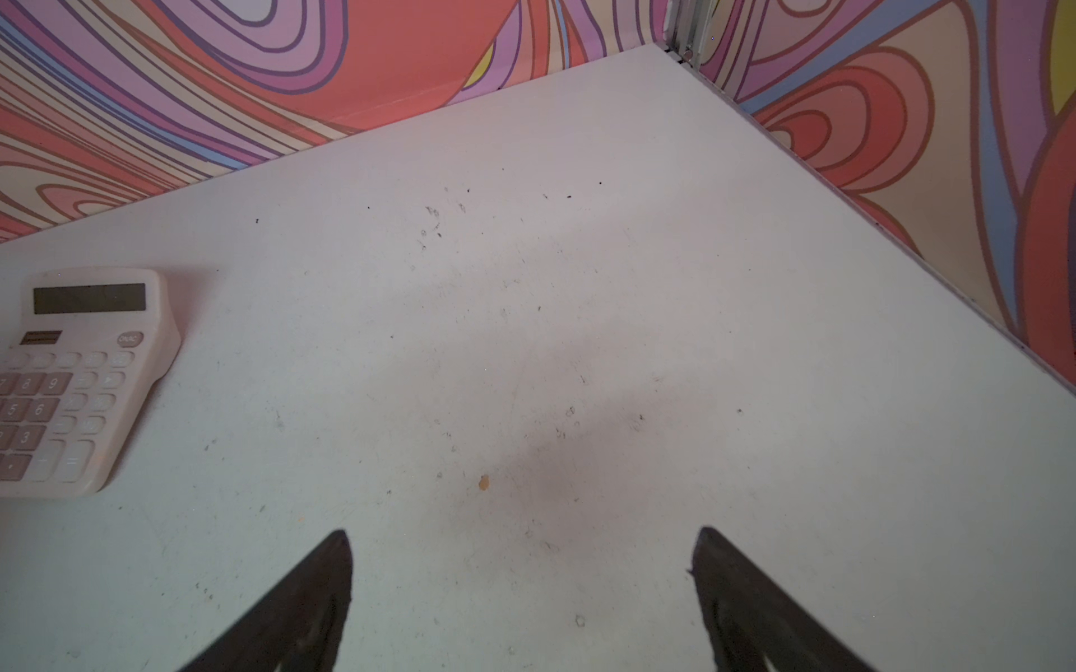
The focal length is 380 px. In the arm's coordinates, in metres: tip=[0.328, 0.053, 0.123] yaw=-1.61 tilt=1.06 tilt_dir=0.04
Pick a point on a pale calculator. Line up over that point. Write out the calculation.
Pale calculator: pixel (91, 351)
Going straight down, the gripper lands at: (542, 574)
Offset right in the picture ≈ -0.307 m
Offset up in the picture ≈ 0.128 m
Picture right, in the arm's axes = (cos(yaw), sin(yaw)) = (cos(-1.61), sin(-1.61)) = (-0.039, -0.999)
Picture up, in the arm's axes = (-sin(yaw), cos(yaw)) = (0.999, -0.039)
Move = offset right × picture right + offset up × picture up = -0.307 × (-0.039, -0.999) + 0.128 × (0.999, -0.039) = (0.140, 0.302) m
Goal = tip + move = (0.328, 0.053) + (0.140, 0.302) = (0.468, 0.355) m
Distance to move = √(0.140² + 0.302²) = 0.333 m
Already lined up (within 0.02 m)? 0.333 ≥ 0.02, so no
